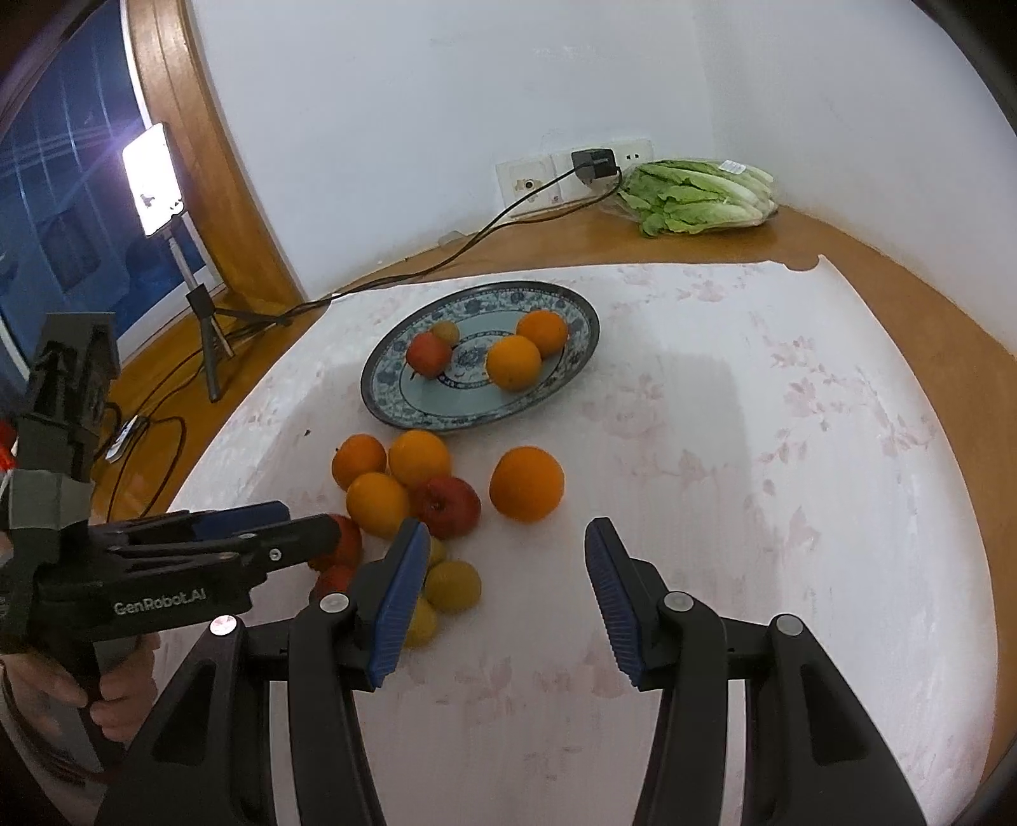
Input: At a constant speed, which of the charger or the red fruit near (443, 503) would the camera reach sooner if heading straight for it?
A) the red fruit B) the charger
Output: A
Input: If you pan a magnifier downward starting at the photo's top edge, which of the orange near (527, 480) or the charger does it pass over first?
A) the orange B) the charger
Output: B
